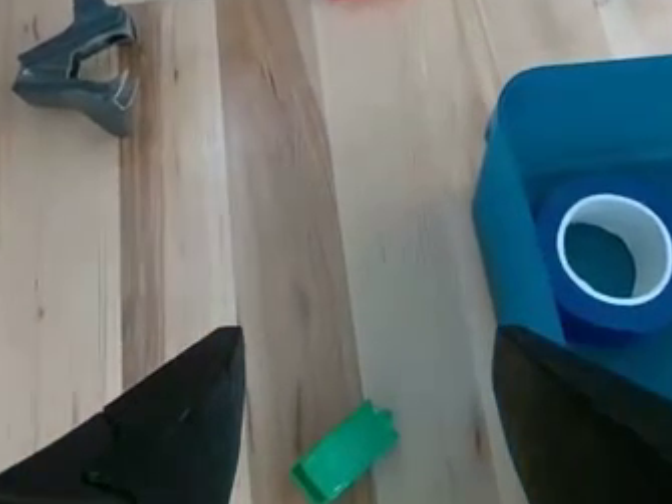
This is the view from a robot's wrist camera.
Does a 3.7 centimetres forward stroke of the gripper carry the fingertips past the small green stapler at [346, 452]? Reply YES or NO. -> NO
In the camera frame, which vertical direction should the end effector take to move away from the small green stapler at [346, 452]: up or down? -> Up
